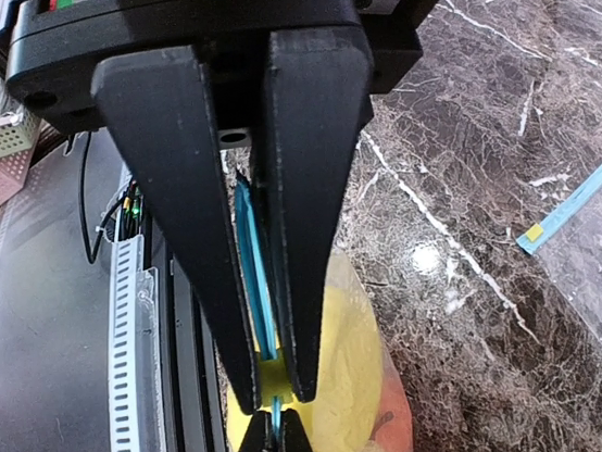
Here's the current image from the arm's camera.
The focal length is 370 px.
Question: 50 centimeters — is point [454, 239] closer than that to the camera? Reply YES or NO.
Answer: YES

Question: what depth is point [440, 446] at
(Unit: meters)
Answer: about 0.204 meters

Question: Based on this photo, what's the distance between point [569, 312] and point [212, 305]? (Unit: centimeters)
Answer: about 25.9 centimeters

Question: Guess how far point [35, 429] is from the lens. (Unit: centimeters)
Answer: about 31.0 centimeters

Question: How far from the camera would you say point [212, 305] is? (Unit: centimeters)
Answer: about 6.8 centimeters

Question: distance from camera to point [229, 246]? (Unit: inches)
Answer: about 2.6 inches

